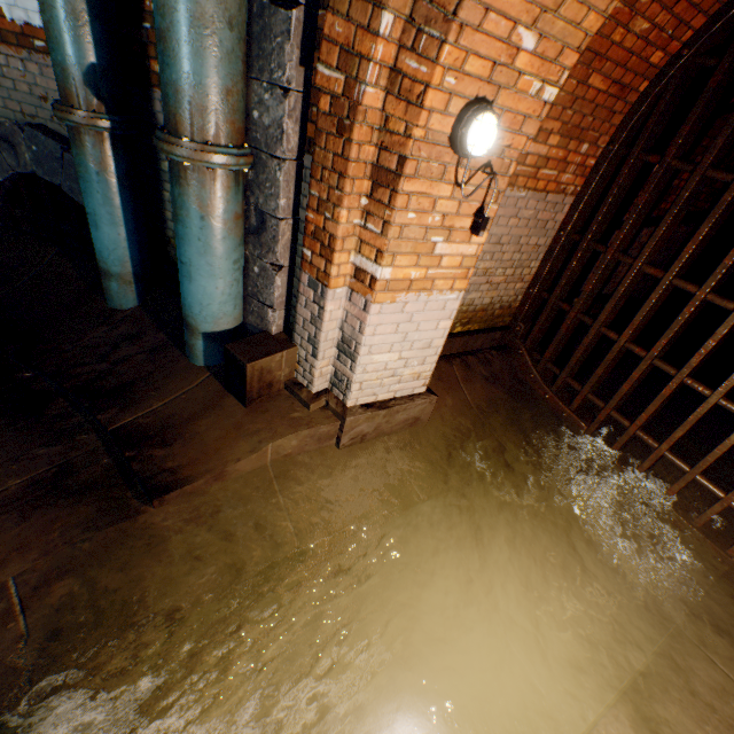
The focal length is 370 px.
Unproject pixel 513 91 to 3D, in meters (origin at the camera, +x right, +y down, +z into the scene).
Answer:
(0.82, -1.54, 2.05)

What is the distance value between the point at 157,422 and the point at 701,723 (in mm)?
4188

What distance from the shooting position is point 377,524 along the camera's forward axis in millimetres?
3014

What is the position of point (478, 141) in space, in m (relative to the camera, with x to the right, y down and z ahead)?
(0.62, -1.25, 2.04)

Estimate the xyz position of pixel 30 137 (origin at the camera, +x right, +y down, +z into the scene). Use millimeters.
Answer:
(-3264, -2230, 3559)

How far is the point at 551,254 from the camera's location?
428cm

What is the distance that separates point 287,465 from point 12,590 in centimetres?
171

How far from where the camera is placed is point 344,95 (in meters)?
2.04

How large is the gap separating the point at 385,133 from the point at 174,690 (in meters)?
3.32

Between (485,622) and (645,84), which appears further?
(645,84)

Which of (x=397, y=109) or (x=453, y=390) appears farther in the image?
(x=453, y=390)

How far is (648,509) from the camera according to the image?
149 inches

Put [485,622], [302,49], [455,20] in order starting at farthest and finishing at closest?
[485,622] > [302,49] > [455,20]

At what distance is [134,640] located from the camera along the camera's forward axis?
2119 millimetres

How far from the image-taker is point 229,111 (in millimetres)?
2336

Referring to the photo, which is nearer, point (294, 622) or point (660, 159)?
point (294, 622)

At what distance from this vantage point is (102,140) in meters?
2.96

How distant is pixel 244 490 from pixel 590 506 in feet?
10.8

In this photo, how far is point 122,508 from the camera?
98.0 inches

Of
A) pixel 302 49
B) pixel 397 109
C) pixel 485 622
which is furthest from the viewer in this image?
pixel 485 622

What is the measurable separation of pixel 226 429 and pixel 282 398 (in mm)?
522

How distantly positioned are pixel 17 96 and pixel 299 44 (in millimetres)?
3453

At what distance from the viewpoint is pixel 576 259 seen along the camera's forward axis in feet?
13.4
